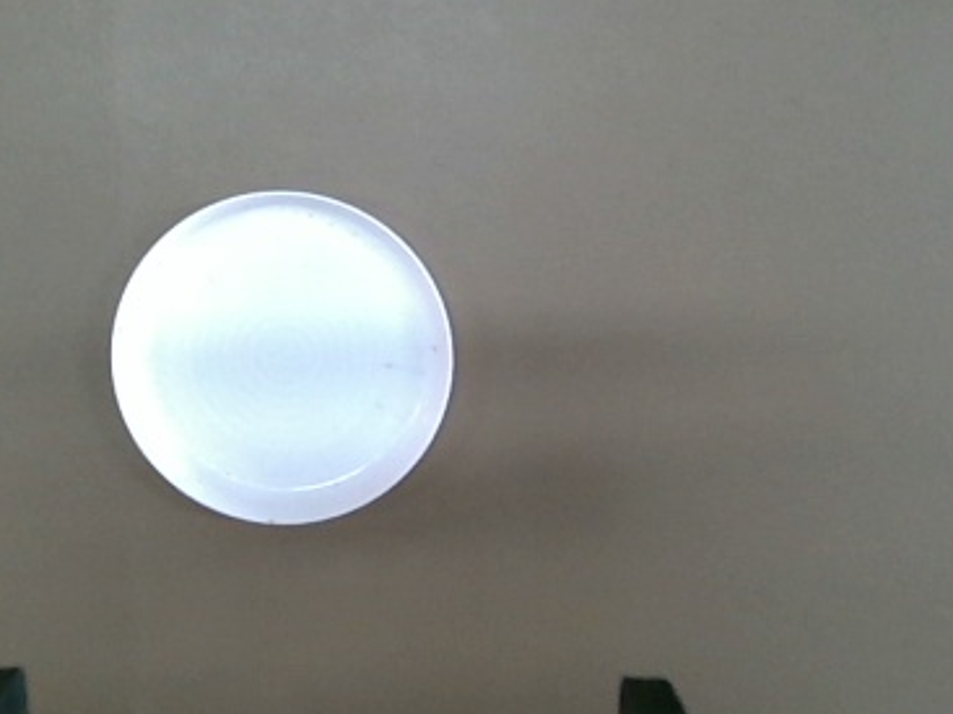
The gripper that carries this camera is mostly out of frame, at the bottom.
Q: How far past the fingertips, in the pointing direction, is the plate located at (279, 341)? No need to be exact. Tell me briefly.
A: 40 centimetres forward.
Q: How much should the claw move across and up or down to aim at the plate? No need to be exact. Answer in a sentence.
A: Adjust 5 centimetres left and 1 centimetre up.
